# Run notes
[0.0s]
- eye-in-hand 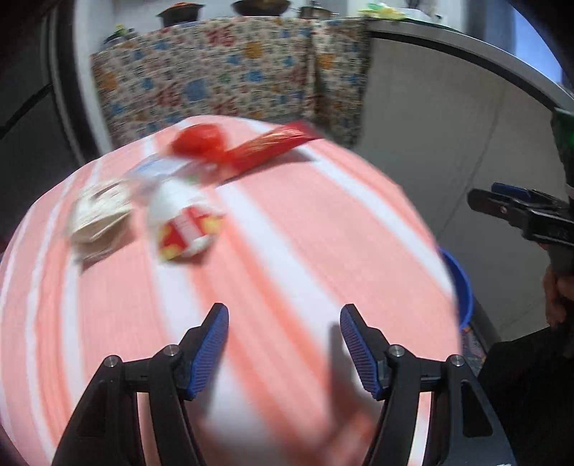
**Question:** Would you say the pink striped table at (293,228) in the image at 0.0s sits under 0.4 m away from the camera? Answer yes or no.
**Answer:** yes

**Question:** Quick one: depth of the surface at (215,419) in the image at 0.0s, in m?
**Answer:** 0.089

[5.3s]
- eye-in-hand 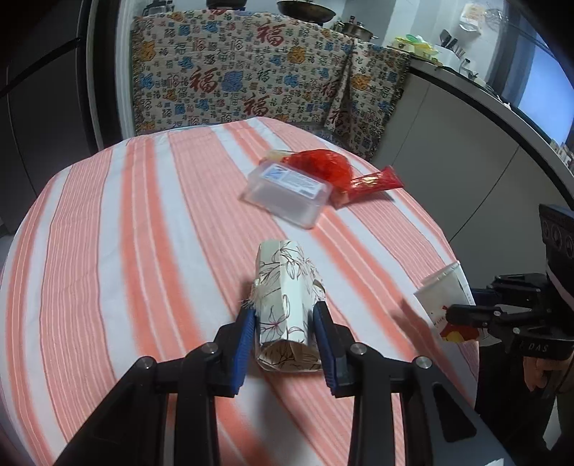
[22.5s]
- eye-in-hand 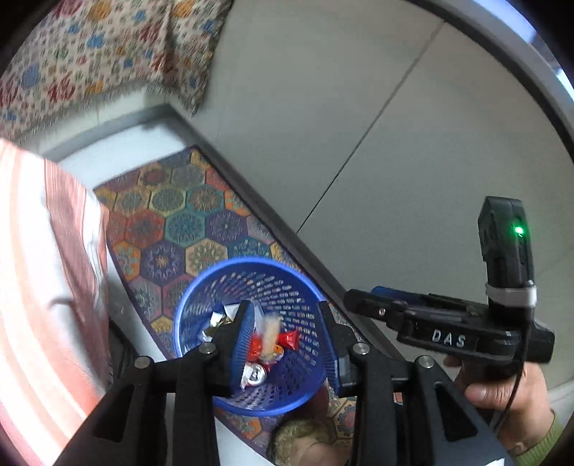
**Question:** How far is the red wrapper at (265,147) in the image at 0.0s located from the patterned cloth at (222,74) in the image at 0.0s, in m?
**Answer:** 0.827

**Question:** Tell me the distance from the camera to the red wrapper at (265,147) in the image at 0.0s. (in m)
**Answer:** 0.218

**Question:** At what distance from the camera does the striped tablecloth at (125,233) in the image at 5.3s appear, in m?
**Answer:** 0.189

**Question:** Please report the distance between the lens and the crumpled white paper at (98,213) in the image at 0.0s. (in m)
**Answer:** 0.135

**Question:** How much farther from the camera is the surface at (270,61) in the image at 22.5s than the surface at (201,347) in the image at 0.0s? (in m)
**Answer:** 0.308

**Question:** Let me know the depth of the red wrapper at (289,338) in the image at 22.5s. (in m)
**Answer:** 0.462

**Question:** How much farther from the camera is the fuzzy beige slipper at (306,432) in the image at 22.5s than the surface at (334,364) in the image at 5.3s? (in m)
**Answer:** 0.306

